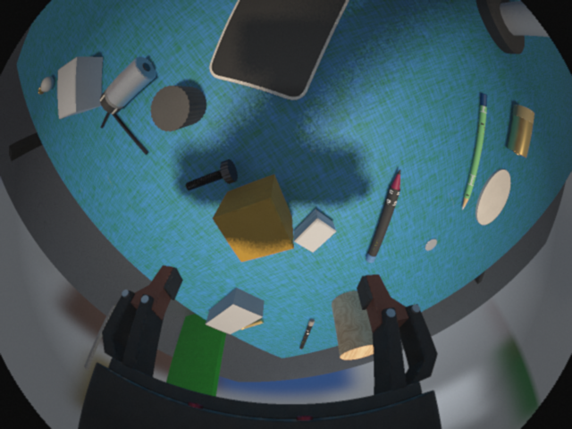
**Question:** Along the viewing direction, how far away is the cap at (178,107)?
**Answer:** About 0.102 meters.

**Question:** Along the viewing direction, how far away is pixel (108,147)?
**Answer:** About 0.139 meters.

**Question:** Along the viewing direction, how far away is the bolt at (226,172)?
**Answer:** About 0.142 meters.

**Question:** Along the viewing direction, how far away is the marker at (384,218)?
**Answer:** About 0.175 meters.

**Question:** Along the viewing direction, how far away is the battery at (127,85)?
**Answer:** About 0.093 meters.

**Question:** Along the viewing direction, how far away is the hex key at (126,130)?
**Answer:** About 0.129 meters.

